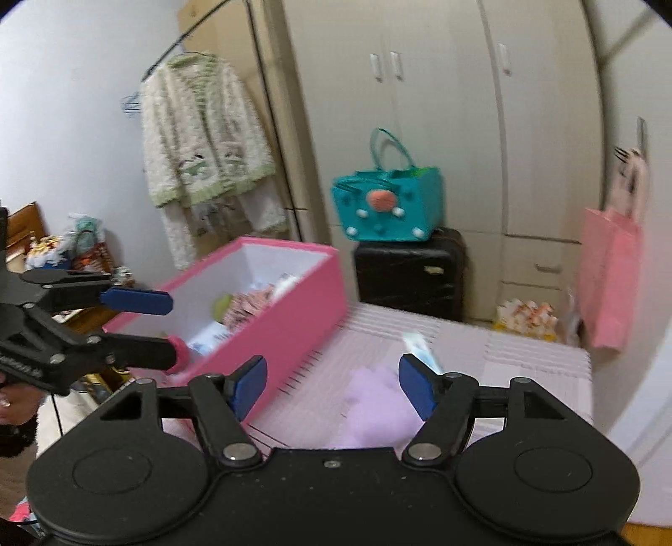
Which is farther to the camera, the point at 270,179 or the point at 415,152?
the point at 270,179

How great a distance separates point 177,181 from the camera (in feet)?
3.345

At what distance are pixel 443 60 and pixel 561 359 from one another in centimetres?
88.8

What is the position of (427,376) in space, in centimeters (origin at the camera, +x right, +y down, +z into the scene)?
(3.5, 3.0, 10.7)

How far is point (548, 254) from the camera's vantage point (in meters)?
0.869

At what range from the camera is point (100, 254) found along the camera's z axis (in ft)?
3.957

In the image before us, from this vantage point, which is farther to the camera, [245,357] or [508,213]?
[508,213]

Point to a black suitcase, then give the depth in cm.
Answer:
[412,273], 92.5 cm

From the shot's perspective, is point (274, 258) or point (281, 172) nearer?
point (274, 258)

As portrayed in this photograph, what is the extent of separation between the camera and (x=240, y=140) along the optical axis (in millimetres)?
1165

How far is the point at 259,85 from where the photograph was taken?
1123mm

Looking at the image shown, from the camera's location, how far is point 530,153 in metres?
0.742

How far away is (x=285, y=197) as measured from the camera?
1439 mm

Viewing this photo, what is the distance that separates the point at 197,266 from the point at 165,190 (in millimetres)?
755

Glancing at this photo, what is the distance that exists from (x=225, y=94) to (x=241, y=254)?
3.177 ft

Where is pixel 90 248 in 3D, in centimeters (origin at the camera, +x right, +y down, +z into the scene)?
(-116.5, -21.3, 117.8)

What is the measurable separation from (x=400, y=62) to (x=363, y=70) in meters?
0.131

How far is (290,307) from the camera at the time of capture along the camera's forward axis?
1.121 feet
